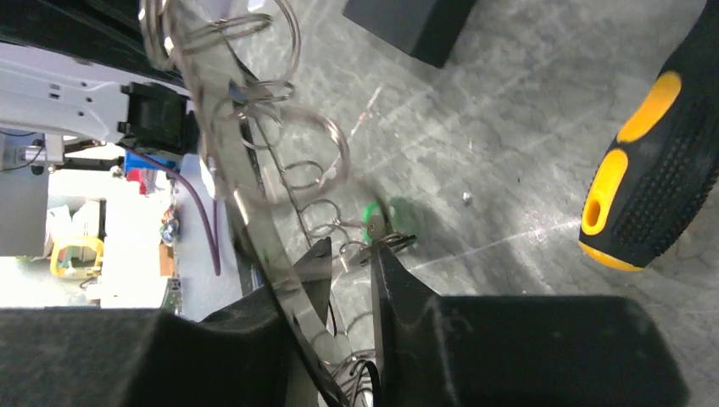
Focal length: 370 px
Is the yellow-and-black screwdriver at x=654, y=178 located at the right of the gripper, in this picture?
Yes
